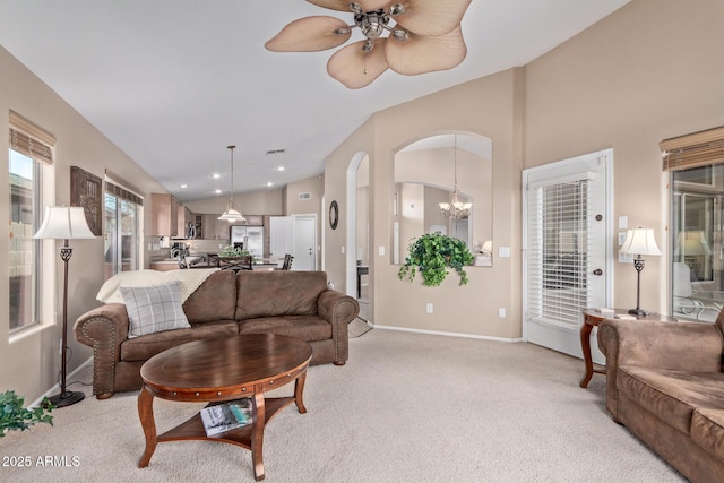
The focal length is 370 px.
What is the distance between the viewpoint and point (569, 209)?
3945 millimetres

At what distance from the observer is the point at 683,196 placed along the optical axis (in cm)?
303

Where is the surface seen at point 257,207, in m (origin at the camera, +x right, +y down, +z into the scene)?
(-3.09, -1.00, 11.02)

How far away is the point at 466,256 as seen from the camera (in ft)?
15.2

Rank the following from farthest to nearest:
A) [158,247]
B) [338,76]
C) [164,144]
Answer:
[158,247] → [164,144] → [338,76]

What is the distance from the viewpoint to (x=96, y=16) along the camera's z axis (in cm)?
203

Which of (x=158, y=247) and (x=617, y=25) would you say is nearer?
(x=617, y=25)

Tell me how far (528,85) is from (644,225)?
2157 millimetres

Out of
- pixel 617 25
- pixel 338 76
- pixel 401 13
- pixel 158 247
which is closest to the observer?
pixel 401 13

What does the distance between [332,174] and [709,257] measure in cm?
593

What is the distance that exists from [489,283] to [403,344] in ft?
4.26

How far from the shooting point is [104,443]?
86.0 inches

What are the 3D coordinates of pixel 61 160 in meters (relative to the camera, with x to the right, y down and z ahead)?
(-2.46, -0.67, 3.06)

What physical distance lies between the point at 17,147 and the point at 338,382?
2811 mm

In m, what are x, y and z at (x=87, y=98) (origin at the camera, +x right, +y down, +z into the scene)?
(-2.27, -1.18, 3.09)

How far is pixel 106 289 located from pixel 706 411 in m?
4.20

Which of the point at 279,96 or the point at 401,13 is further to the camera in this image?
the point at 279,96

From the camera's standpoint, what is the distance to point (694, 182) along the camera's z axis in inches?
116

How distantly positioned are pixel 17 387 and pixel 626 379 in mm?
3871

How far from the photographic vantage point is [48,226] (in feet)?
8.40

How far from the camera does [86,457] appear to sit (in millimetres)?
2062

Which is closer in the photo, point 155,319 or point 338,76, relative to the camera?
point 338,76

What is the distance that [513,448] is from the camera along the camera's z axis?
2.15 metres
